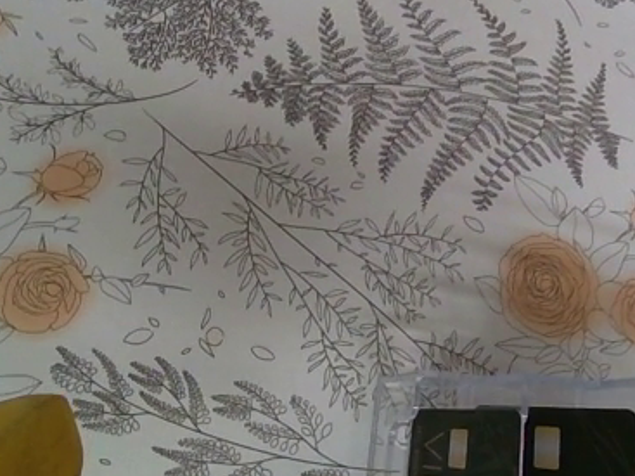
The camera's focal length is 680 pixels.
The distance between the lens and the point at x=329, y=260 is 24.1 cm.
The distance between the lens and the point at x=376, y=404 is 23.0 cm.
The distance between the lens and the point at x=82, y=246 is 23.3 cm.
